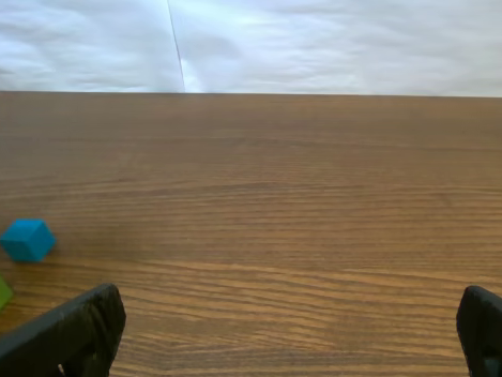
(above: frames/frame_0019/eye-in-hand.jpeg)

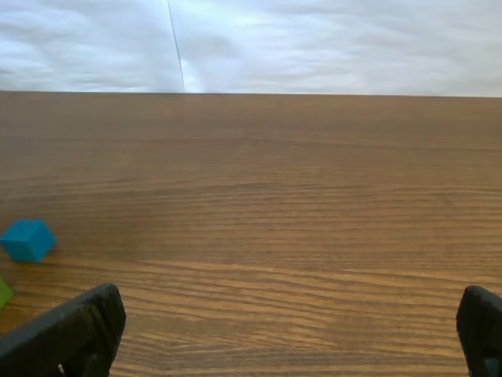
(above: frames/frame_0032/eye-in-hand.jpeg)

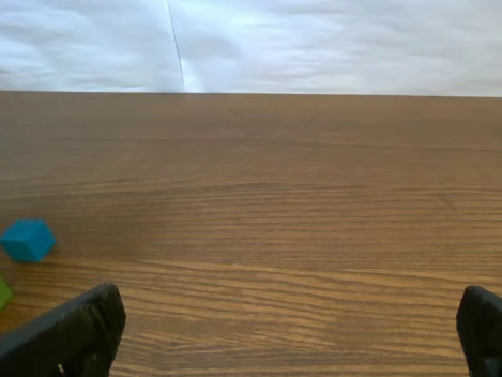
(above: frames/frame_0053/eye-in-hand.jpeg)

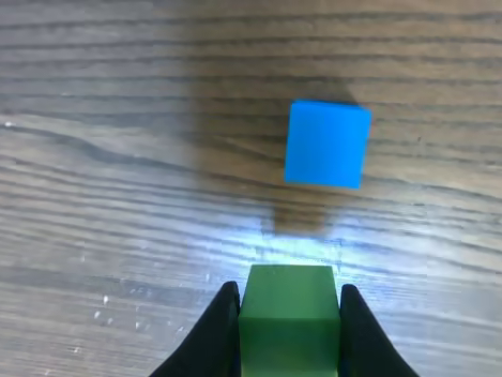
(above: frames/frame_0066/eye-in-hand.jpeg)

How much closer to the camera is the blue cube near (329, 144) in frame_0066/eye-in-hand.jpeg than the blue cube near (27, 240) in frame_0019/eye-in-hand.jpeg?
181 mm.
